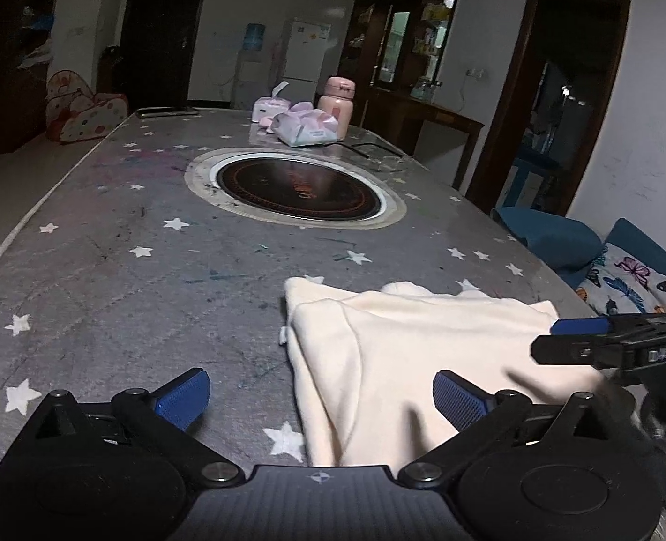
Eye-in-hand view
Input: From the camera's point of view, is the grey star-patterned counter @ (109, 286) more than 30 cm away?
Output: No.
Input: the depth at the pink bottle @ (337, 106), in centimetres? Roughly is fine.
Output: Roughly 73 cm.
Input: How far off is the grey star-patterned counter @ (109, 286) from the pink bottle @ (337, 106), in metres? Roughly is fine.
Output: Roughly 0.66 m.
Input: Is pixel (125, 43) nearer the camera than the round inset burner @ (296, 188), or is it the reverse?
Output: The round inset burner @ (296, 188).
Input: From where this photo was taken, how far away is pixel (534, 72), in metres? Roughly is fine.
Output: Roughly 1.95 m.
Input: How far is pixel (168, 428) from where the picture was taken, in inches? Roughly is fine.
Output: Roughly 3 in.
